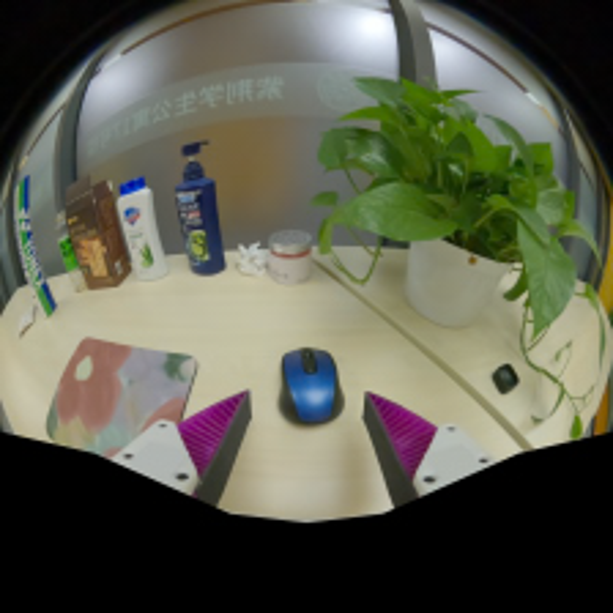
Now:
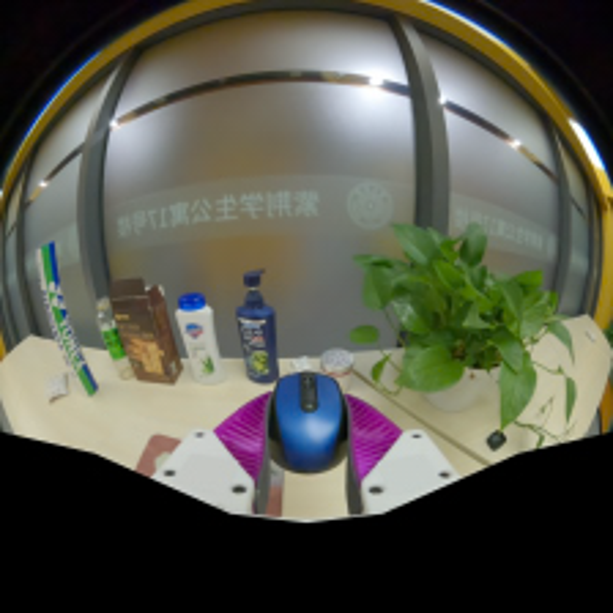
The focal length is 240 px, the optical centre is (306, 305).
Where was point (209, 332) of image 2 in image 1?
[147, 216]
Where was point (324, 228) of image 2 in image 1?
[289, 109]
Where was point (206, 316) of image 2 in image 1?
[144, 197]
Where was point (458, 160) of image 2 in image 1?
[449, 67]
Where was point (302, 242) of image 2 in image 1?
[264, 124]
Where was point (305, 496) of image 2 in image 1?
hidden
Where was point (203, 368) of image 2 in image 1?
[143, 260]
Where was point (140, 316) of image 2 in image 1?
[86, 212]
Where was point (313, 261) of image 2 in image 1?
[276, 143]
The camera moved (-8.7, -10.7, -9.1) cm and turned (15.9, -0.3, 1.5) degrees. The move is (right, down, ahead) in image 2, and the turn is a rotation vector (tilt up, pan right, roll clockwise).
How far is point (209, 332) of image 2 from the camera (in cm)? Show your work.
Same point in image 1: (147, 216)
Lens distortion: too large to triangulate
Estimated depth ≈ 45.0 cm
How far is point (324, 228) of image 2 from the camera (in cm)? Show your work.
Same point in image 1: (289, 109)
Lens distortion: too large to triangulate
Estimated depth ≈ 57.6 cm
